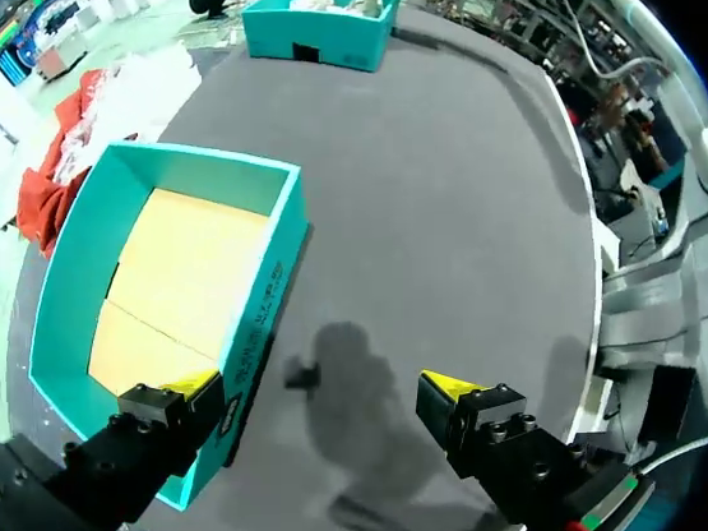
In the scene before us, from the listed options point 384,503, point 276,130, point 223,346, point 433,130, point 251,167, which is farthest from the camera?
point 433,130

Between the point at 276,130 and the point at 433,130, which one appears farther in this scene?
the point at 433,130

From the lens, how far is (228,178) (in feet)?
0.90

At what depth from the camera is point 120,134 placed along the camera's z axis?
1.13 meters

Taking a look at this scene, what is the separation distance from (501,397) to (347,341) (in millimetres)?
278

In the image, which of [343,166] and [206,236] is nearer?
[206,236]

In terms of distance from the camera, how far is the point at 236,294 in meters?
0.33

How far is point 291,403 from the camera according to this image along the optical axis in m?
0.31

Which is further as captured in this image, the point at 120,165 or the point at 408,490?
the point at 408,490

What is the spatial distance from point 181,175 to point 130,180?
0.376 ft

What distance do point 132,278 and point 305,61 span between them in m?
0.56

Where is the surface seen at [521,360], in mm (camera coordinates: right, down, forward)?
(278, 150, 361)

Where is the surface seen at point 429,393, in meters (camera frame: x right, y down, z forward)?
(0.033, 0.054, 0.103)

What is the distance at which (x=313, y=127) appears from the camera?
0.42m

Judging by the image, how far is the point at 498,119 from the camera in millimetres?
498

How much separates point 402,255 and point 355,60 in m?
0.44

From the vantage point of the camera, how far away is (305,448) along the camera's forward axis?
0.969 feet

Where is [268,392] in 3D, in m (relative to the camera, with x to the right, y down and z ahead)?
(-0.109, 0.165, 0.310)

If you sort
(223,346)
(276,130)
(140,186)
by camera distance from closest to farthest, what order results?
(223,346) < (140,186) < (276,130)

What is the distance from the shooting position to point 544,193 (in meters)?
0.46

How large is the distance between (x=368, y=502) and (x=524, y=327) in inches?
14.47

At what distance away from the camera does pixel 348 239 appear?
37.5cm

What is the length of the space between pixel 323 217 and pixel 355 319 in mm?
149
